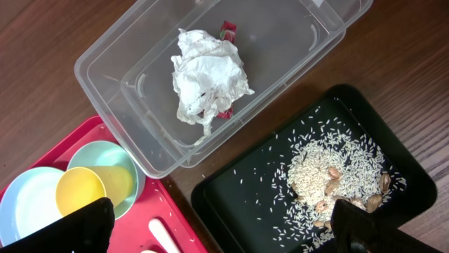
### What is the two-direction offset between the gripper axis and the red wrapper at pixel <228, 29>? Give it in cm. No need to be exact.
right: 1 cm, then up: 6 cm

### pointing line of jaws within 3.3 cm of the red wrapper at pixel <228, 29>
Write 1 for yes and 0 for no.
0

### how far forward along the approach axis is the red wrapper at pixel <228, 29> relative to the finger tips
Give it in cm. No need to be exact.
28 cm

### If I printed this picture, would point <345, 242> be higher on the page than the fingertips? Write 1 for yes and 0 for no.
0

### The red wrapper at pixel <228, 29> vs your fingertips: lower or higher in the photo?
higher

